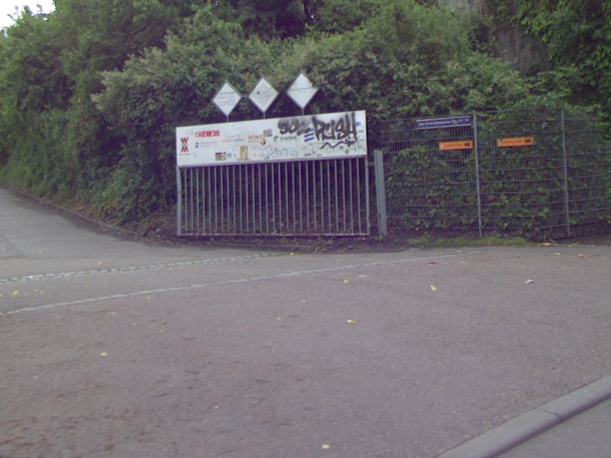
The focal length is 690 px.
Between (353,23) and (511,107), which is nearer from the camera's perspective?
(511,107)

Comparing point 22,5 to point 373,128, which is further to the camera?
point 22,5

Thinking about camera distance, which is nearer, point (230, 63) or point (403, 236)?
point (403, 236)

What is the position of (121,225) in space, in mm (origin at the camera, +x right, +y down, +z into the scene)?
(-4738, -74, 17314)

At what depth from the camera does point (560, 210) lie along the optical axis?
41.6 feet

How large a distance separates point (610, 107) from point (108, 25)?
559 inches

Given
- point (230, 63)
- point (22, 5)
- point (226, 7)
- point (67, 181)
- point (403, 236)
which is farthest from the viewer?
point (22, 5)

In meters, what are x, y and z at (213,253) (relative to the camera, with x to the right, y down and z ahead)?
(-1.74, 0.44, 12.83)

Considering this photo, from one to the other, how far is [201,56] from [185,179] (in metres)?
3.12

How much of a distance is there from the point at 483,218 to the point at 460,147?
51.7 inches

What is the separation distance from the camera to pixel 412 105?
13.3 m

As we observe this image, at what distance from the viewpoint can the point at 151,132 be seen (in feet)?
56.2

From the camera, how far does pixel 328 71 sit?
1401cm

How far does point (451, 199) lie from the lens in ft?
42.8

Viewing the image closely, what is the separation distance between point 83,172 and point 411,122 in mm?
12413

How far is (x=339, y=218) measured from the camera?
45.6 feet

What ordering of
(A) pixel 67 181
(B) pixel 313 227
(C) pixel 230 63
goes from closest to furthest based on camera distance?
(B) pixel 313 227 → (C) pixel 230 63 → (A) pixel 67 181

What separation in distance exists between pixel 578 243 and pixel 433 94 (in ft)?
12.0

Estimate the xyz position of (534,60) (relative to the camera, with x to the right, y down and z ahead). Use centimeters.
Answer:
(586, -424, 1824)

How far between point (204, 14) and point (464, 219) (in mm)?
7968

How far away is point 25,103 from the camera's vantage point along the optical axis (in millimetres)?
26015

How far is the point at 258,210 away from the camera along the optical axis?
15219 mm

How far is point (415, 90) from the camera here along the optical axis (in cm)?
1358
